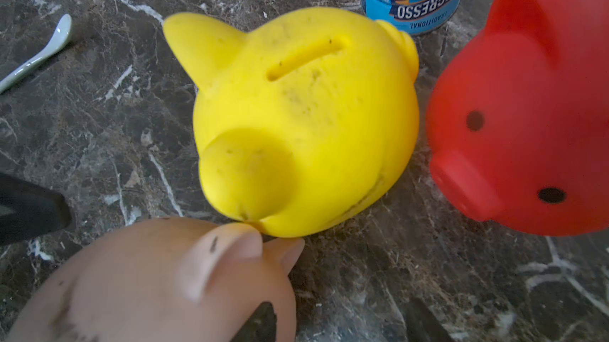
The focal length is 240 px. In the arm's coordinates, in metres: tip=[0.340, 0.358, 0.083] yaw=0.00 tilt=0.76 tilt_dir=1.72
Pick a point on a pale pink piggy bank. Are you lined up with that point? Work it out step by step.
Pale pink piggy bank: pixel (133, 317)
Where the gripper would land if it went straight down: (354, 291)
Error right in the picture ~ -0.069 m
Error up in the picture ~ 0.001 m
Picture right, in the arm's axes = (cos(yaw), sin(yaw)) = (cos(0.00), sin(0.00)) = (1.000, 0.000)
Picture up, in the arm's axes = (-sin(yaw), cos(yaw)) = (0.000, 1.000)
Move = error right * picture right + error up * picture up = -0.069 * (1.000, 0.000) + 0.001 * (0.000, 1.000) = (-0.069, 0.001) m
Target = tip + move = (0.340, 0.358) + (-0.069, 0.001) = (0.271, 0.359) m
Distance to move = sqrt((-0.069)**2 + 0.001**2) = 0.069 m
Lined up (within 0.02 m)? 0.069 >= 0.02, so no
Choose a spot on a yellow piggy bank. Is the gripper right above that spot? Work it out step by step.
Yellow piggy bank: pixel (306, 108)
Where the gripper would land if it went straight down: (354, 291)
Error right in the picture ~ -0.008 m
Error up in the picture ~ 0.068 m
Picture right, in the arm's axes = (cos(yaw), sin(yaw)) = (cos(0.00), sin(0.00)) = (1.000, 0.000)
Picture up, in the arm's axes = (-sin(yaw), cos(yaw)) = (0.000, 1.000)
Move = error right * picture right + error up * picture up = -0.008 * (1.000, 0.000) + 0.068 * (0.000, 1.000) = (-0.008, 0.068) m
Target = tip + move = (0.340, 0.358) + (-0.008, 0.068) = (0.332, 0.426) m
Distance to move = sqrt((-0.008)**2 + 0.068**2) = 0.068 m
Lined up (within 0.02 m)? 0.068 >= 0.02, so no
